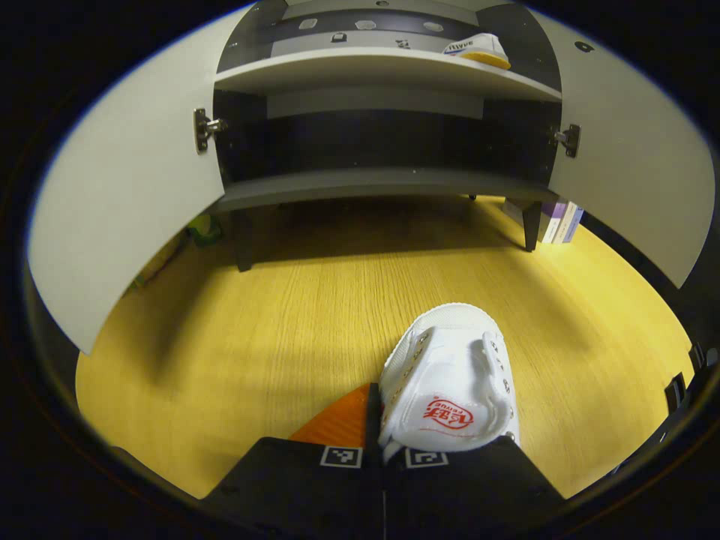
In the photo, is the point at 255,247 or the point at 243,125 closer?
the point at 243,125

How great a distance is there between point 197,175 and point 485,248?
426 millimetres

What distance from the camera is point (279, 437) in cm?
15.4

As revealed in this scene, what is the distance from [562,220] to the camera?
12.98 inches

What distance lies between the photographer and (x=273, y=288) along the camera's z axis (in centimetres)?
31.5

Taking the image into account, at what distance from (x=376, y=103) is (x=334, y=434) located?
1.775 ft

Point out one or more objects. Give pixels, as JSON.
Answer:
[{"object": "white shelf", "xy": [384, 71]}]

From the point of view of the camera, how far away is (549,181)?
0.833ft

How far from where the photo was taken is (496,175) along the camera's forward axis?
0.987ft

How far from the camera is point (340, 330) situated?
0.255 meters

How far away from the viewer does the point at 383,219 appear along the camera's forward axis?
1.482ft

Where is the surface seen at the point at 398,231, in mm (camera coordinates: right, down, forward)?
(67, -78, 413)

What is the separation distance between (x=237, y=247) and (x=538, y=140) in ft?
1.667

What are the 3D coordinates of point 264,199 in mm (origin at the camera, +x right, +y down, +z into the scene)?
(-111, -91, 248)

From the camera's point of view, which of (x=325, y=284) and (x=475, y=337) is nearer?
(x=475, y=337)

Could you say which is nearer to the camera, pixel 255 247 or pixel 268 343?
pixel 268 343

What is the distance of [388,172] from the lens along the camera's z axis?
288mm

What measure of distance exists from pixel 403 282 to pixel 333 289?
0.304 feet
